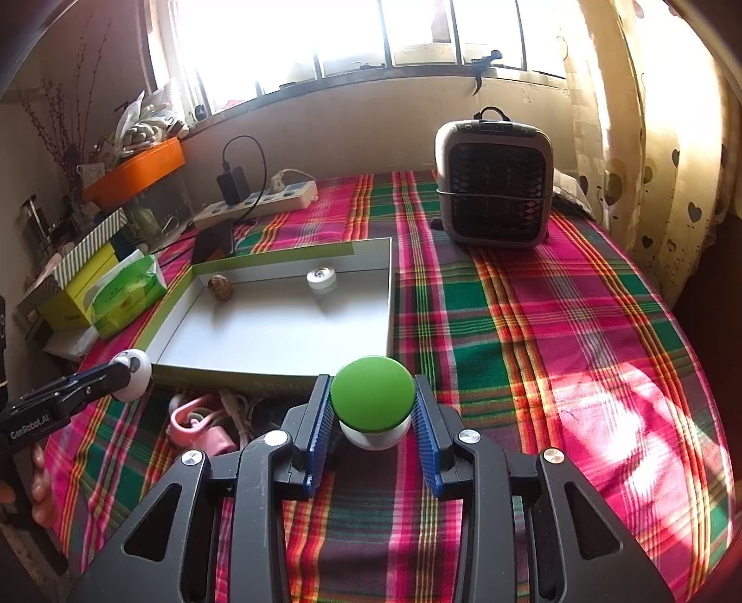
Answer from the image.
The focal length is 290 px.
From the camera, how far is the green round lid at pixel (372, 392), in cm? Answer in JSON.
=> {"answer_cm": 10.5}
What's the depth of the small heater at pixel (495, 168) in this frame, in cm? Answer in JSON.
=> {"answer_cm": 21.7}
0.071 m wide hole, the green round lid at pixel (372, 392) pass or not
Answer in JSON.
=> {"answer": true}
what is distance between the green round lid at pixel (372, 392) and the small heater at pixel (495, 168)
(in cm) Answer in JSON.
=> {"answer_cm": 22.7}
